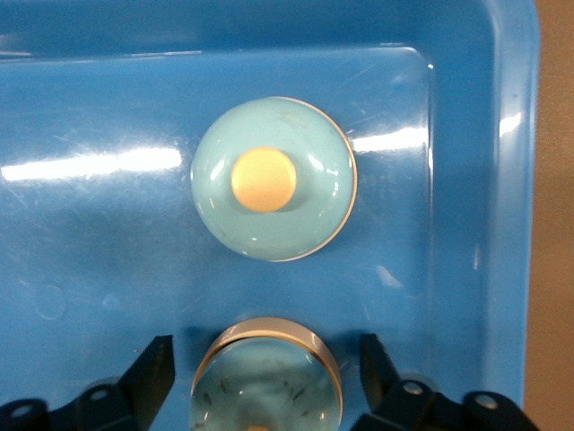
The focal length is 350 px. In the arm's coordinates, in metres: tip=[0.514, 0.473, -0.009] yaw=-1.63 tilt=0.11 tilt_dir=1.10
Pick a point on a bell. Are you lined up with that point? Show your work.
Bell: pixel (273, 178)
Where the gripper would land: (266, 343)
Gap right in the picture ≈ 0.013 m
Gap up in the picture ≈ 0.075 m
Picture right, in the arm's axes = (cos(yaw), sin(yaw)) = (cos(-1.63), sin(-1.63)) = (-0.059, -0.998)
Picture up, in the arm's axes = (-sin(yaw), cos(yaw)) = (0.998, -0.059)
Move = gap right × picture right + gap up × picture up = 0.013 × (-0.059, -0.998) + 0.075 × (0.998, -0.059) = (0.074, -0.017) m
Target = tip + move = (0.514, 0.473) + (0.074, -0.017) = (0.588, 0.456) m
Distance to move = √(0.074² + (-0.017)²) = 0.076 m
Lined up (within 0.02 m)? 0.076 ≥ 0.02, so no
